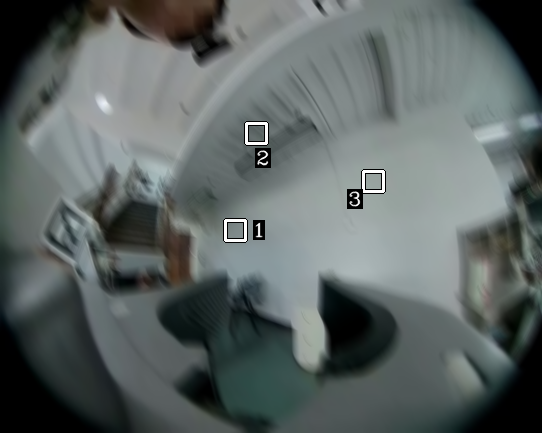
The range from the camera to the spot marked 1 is 2.54m.
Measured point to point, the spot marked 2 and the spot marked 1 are 1.84m apart.
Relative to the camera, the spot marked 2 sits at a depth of 1.45m.
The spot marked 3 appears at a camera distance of 1.11m.
